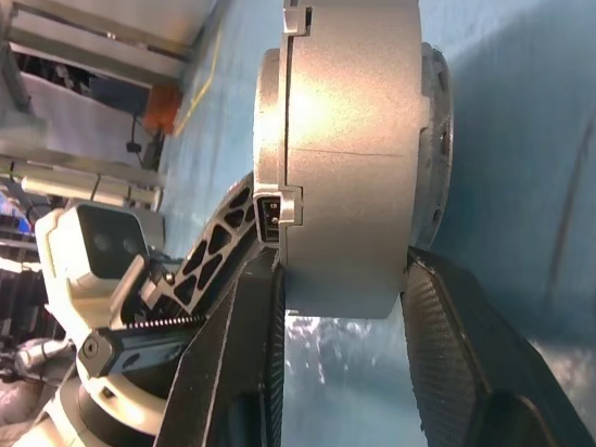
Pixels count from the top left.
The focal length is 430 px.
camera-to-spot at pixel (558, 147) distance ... 113 millimeters.
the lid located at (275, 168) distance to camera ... 86 millimeters.
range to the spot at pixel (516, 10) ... 135 millimeters.
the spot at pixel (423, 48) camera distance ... 91 millimeters.
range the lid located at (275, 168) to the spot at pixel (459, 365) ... 48 millimeters.
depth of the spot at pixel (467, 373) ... 64 millimeters.
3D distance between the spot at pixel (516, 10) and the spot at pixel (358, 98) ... 93 millimeters.
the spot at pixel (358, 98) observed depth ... 80 millimeters.
